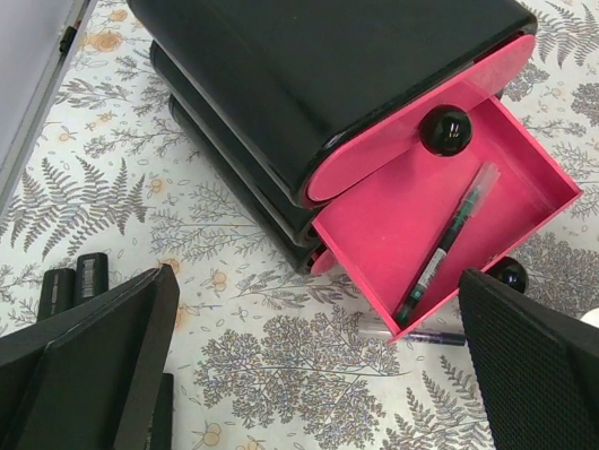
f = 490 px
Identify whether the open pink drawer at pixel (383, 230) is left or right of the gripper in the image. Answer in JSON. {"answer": "right"}
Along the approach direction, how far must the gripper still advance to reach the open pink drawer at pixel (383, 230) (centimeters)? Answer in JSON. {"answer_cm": 13.0}
